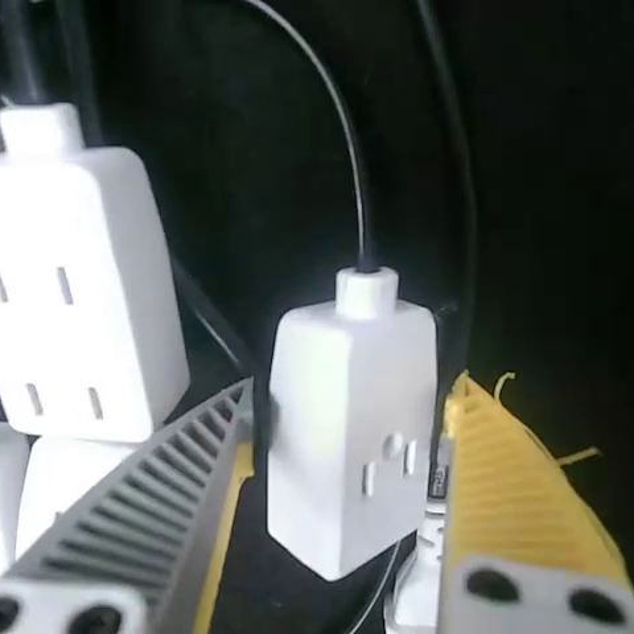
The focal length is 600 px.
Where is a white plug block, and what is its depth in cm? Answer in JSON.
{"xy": [354, 357], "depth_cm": 9.6}
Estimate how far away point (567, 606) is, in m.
0.070
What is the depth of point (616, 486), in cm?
13.0
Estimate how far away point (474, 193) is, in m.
0.111
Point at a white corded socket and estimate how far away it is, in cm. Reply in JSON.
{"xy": [73, 303], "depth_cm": 9.6}
